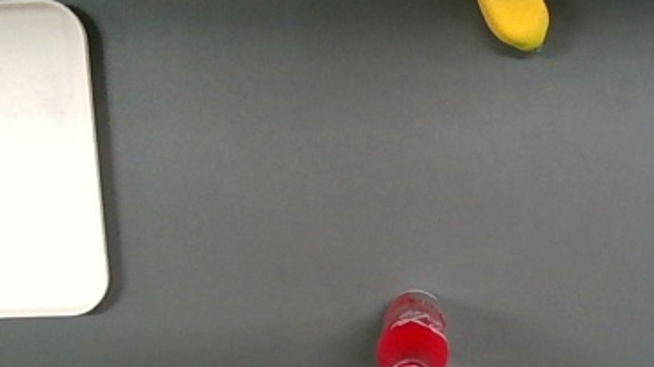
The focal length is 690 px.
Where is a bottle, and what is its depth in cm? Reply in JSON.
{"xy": [414, 348], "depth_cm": 46.0}
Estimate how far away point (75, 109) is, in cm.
57.8
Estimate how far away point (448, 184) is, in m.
0.59
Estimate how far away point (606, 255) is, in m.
0.59
